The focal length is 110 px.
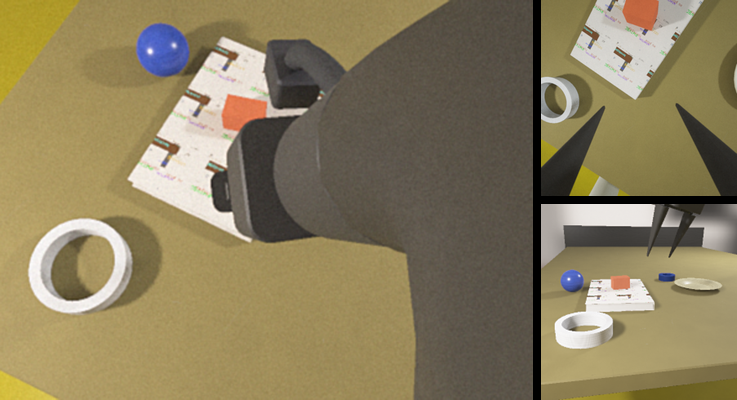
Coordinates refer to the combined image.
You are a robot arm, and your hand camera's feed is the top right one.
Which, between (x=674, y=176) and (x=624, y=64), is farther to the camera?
(x=674, y=176)

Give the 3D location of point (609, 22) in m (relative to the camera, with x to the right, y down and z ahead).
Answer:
(-0.052, -0.135, 0.198)

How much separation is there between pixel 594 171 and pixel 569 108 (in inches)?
6.72

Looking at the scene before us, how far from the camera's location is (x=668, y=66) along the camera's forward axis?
0.217m

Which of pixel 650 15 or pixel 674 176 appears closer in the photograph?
pixel 650 15

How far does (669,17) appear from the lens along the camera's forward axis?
186 millimetres

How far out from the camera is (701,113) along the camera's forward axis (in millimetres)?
223

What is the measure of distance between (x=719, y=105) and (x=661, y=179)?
20.7cm

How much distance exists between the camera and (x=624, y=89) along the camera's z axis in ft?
0.703

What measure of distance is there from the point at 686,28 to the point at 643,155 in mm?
272

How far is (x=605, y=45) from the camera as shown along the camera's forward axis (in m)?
0.205

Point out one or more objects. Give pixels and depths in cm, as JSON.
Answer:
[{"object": "book", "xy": [630, 43], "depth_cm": 20.0}, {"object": "block", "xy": [641, 12], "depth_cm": 16.2}]

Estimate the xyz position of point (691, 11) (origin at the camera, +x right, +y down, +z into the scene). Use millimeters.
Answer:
(86, -141, 181)

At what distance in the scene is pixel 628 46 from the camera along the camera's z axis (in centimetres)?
20.1

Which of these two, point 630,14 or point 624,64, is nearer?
point 630,14

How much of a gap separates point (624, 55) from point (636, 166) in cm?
24.5

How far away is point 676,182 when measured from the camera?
0.832 ft

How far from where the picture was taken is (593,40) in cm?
20.7
